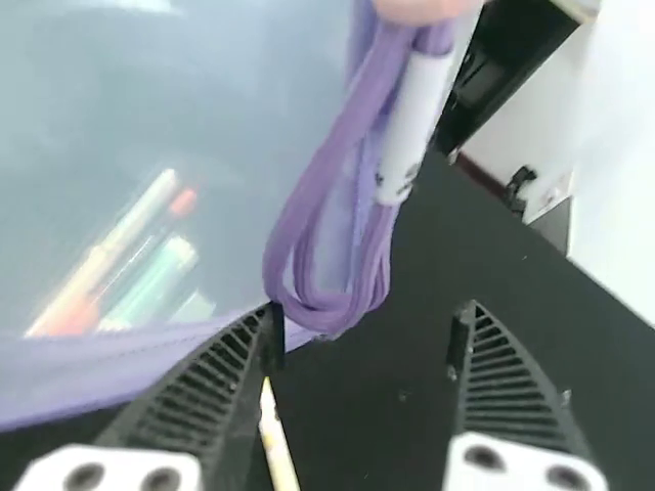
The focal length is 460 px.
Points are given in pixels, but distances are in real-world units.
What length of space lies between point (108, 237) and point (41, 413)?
10.6 cm

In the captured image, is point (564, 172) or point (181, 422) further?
point (564, 172)

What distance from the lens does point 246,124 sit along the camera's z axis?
387 millimetres

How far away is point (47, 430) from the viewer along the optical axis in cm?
21.5

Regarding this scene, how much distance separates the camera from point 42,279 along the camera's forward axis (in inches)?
10.03

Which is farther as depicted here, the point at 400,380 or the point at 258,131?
the point at 258,131

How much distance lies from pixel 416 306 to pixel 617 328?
24.0cm

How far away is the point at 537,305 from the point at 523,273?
0.109 feet

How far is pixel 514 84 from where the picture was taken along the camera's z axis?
1614 mm

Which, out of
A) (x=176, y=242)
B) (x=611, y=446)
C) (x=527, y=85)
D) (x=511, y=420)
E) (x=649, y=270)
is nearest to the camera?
(x=511, y=420)

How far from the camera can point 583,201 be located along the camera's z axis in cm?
138.1

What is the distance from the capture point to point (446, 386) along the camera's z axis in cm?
32.8

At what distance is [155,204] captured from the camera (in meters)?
0.313

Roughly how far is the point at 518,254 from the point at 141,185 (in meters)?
0.347

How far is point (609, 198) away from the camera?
1254mm

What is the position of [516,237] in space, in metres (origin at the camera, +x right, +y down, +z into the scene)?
(0.197, -0.003, 0.468)

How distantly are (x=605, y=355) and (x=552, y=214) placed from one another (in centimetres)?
120.5

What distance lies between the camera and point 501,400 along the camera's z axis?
0.089 m

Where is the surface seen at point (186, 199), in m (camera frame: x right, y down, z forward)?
(-0.094, -0.029, 0.325)

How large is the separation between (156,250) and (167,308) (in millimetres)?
41

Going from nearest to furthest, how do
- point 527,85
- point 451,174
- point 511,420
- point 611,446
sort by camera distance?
point 511,420 → point 611,446 → point 451,174 → point 527,85

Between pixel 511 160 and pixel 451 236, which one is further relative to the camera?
pixel 511 160

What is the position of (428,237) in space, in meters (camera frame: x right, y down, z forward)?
(0.095, -0.003, 0.410)
